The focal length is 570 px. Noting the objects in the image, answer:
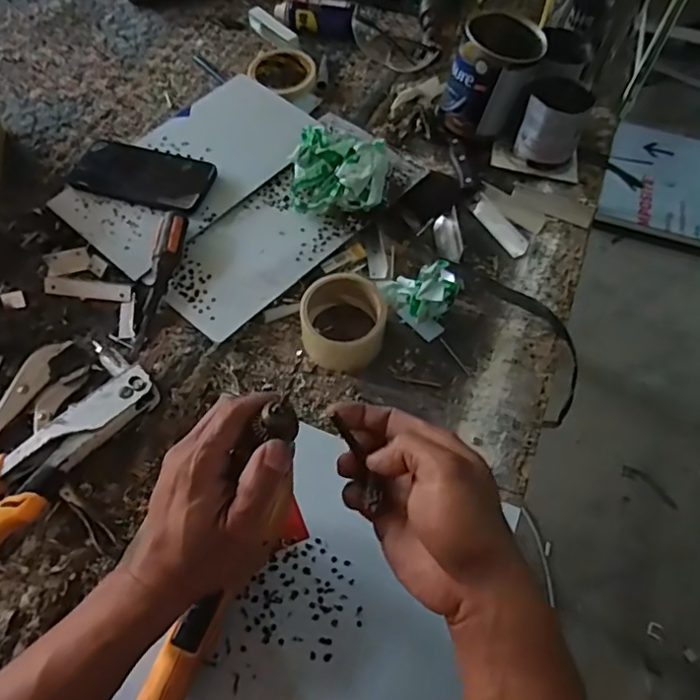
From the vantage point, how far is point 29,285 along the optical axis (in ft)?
2.022

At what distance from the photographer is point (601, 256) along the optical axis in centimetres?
191.3

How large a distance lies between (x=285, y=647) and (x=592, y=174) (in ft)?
2.180

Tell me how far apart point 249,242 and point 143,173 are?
0.548 ft

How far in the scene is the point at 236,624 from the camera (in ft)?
1.475

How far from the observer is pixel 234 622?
45.1 cm

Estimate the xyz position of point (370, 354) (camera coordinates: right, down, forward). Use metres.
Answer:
(0.020, 0.004, 0.569)

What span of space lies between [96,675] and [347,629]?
0.199 metres

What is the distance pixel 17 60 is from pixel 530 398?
87.8cm

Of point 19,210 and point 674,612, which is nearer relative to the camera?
point 19,210

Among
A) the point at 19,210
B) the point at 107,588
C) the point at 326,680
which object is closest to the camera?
the point at 107,588

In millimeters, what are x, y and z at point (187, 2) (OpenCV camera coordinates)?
(-267, -573, 932)

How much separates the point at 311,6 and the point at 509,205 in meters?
0.450

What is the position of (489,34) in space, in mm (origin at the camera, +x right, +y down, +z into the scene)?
(170, -385, 690)

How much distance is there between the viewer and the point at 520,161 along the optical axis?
2.396 ft

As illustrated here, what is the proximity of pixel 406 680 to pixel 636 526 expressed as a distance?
1235 millimetres

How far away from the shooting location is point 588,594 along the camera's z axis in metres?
1.350

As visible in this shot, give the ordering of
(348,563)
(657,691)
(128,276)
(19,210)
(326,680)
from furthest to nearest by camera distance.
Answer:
(657,691), (19,210), (128,276), (348,563), (326,680)

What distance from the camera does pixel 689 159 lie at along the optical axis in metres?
2.047

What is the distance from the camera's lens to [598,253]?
191.9 centimetres

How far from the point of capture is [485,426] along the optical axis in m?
0.552

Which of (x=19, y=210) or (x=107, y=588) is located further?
(x=19, y=210)

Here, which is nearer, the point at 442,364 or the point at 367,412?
the point at 367,412
